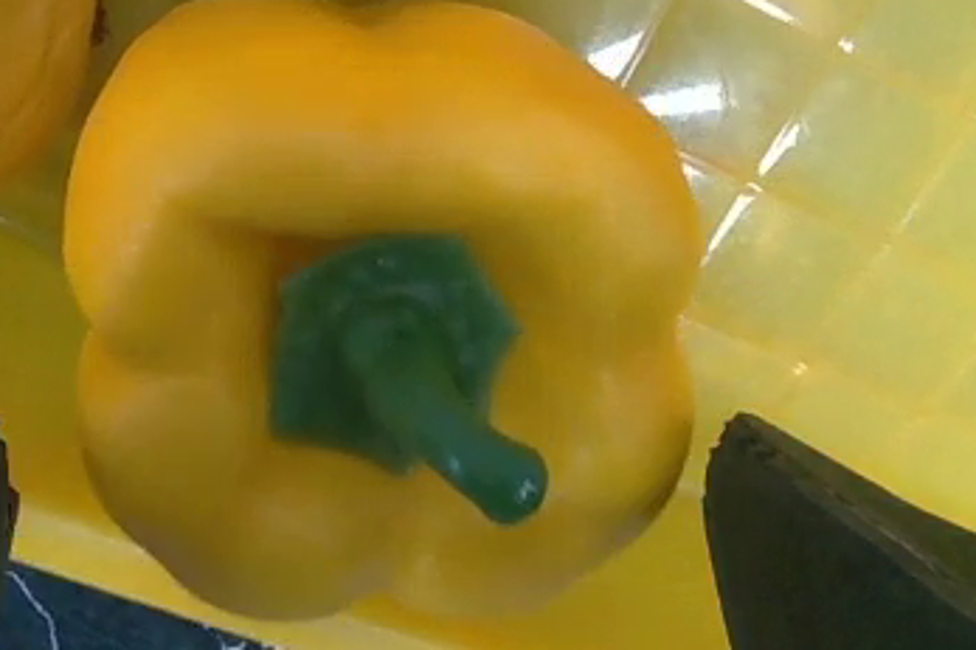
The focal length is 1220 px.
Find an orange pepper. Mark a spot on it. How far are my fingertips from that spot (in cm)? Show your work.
Where the fingertips would meet: pixel (355, 436), depth ≈ 14.9 cm
Orange pepper: pixel (381, 339), depth ≈ 12.5 cm
Forward = object depth − fingertip depth = 12.5 − 14.9 = -2.4 cm
Right of the fingertips ≈ 0.3 cm
Down from the fingertips ≈ -1.3 cm
Total distance = √(forward² + right² + down²) = √((-2.4)² + 0.3² + (-1.3)²) = 2.7 cm
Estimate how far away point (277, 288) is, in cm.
12.7
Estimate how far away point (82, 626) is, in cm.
24.8
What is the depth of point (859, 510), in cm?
10.9
